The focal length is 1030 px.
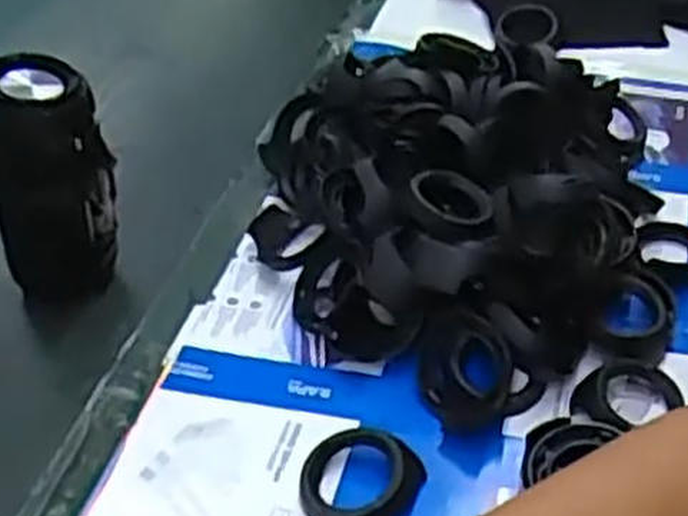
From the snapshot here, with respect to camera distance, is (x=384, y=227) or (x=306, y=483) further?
(x=384, y=227)

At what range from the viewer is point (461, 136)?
0.689 m

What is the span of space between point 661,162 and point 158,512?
18.24 inches

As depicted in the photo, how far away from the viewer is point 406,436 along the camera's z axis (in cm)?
58.9

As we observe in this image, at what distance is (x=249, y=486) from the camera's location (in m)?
0.561

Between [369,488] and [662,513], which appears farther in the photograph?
[369,488]

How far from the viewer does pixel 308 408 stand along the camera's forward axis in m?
0.607

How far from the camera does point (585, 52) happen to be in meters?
0.918

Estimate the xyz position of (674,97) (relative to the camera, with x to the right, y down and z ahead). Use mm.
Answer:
(281, -138, 857)

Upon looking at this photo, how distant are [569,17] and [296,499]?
0.646 m

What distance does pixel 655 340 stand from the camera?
603 mm

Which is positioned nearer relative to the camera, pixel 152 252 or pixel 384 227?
pixel 384 227

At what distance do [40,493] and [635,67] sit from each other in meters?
0.647

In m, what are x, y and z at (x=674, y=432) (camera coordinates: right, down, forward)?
(0.123, 0.065, 0.369)

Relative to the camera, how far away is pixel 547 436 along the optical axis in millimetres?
549

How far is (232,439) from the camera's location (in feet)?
1.931

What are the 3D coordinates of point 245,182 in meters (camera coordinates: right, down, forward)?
(-0.070, -0.055, 0.789)

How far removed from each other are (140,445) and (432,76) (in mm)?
339

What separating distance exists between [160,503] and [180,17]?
0.817m

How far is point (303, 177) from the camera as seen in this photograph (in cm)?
74.0

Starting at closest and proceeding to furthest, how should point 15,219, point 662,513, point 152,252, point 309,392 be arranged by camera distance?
point 662,513 → point 309,392 → point 15,219 → point 152,252

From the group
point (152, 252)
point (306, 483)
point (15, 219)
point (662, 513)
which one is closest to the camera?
point (662, 513)

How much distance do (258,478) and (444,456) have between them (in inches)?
4.06
